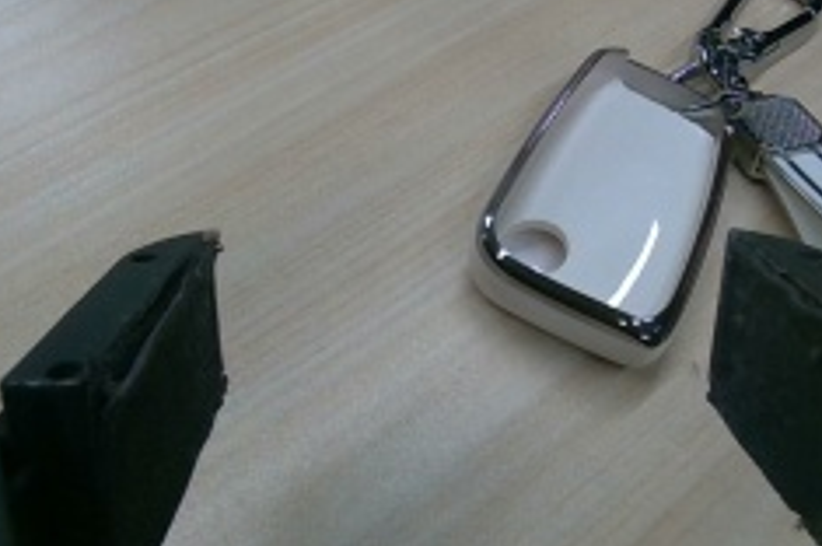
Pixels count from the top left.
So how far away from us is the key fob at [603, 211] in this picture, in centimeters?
15.1 centimeters
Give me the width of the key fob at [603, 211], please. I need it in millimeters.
41 millimeters
